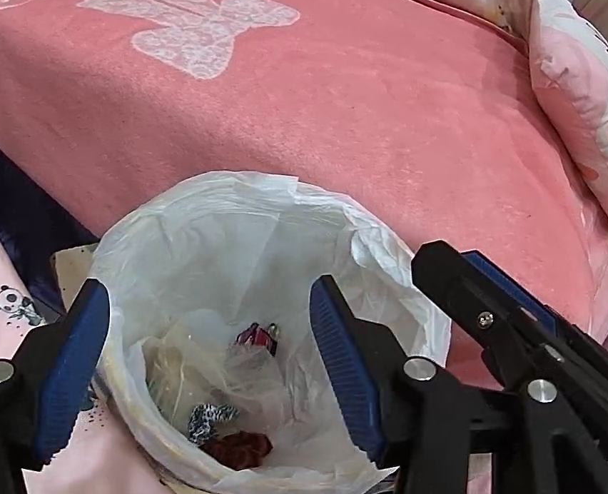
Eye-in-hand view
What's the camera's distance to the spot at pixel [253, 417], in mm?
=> Maybe 431 mm.
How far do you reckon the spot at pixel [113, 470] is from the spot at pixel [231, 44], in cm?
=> Close to 43.6 cm.
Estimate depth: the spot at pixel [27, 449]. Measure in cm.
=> The depth is 6.5 cm.
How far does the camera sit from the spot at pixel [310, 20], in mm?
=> Close to 566 mm.
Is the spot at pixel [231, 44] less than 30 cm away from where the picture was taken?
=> No.
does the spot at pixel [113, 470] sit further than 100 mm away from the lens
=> Yes.
